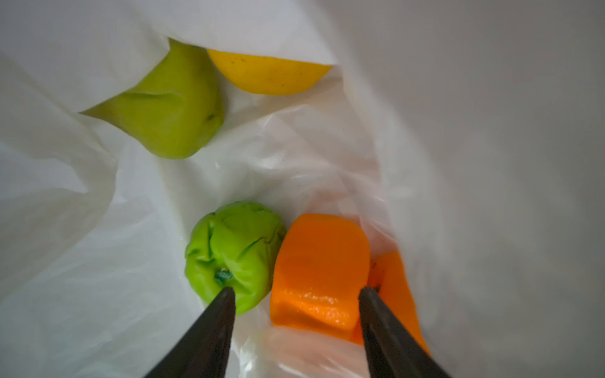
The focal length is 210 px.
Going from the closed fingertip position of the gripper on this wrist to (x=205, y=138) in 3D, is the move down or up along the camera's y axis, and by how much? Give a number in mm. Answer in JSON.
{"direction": "up", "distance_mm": 78}

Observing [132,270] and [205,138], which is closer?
[205,138]

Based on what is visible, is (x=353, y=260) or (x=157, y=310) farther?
(x=157, y=310)

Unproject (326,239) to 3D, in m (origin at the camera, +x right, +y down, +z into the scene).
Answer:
(0.019, 0.033, 0.126)

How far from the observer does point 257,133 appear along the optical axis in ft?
0.508

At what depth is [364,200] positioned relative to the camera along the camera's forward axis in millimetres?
161

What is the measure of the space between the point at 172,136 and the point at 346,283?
12.9 cm

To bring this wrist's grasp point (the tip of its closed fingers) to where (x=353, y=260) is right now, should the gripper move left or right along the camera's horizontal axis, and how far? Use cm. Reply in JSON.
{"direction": "right", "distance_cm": 3.5}

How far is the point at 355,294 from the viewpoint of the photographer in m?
0.112

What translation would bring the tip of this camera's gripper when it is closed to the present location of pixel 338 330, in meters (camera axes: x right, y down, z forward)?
(0.024, 0.023, 0.016)

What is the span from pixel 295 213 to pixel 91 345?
284 mm

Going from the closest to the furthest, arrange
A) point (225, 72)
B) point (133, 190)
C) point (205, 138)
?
point (225, 72)
point (205, 138)
point (133, 190)

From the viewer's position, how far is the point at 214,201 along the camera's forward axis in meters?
0.175

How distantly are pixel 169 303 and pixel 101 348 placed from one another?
0.114m

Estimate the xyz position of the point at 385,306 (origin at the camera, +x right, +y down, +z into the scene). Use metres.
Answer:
(0.034, 0.044, 0.078)

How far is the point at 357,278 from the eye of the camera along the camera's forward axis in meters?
0.116

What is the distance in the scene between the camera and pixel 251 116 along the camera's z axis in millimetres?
154

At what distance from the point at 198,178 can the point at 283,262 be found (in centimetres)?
10.1

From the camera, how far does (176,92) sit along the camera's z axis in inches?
4.48

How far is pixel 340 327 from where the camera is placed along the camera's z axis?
110 millimetres

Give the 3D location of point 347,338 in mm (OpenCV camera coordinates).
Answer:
(28, 78, 110)

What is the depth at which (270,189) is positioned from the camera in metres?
0.166

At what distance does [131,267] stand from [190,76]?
0.201 meters

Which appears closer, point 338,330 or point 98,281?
point 338,330

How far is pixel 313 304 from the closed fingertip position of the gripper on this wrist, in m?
0.023

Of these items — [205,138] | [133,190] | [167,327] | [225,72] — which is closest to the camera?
[225,72]

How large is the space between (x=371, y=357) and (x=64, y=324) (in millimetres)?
337
